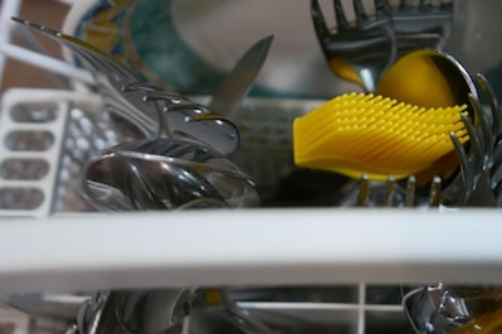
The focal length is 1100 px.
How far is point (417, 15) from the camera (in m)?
0.432
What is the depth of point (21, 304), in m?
0.430
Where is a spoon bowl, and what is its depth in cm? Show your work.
Position in the image: (165, 177)
Opposite edges: (83, 174), (253, 181)
Size in the image = sqrt((253 - 83)**2 + (181 - 174)**2) = 170 px
Real size ~ 6.0 cm
Distance from the camera = focal length * real size / size in the image = 1100 * 6.0 / 170 = 38.8 cm
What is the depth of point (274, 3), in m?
0.464
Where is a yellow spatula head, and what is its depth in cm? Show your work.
Position in the image: (375, 135)
Opposite edges: (294, 140), (466, 132)
Size in the image = sqrt((466 - 294)**2 + (140 - 132)**2) = 172 px
Real size ~ 6.2 cm
Distance from the camera = focal length * real size / size in the image = 1100 * 6.2 / 172 = 39.7 cm
